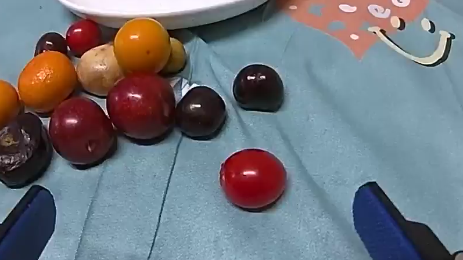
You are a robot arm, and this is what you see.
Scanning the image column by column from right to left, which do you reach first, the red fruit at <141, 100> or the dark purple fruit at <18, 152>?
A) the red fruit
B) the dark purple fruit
A
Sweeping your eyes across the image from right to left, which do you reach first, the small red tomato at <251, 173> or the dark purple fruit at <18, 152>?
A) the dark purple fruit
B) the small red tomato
B
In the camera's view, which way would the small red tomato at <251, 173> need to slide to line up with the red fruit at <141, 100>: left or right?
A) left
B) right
A
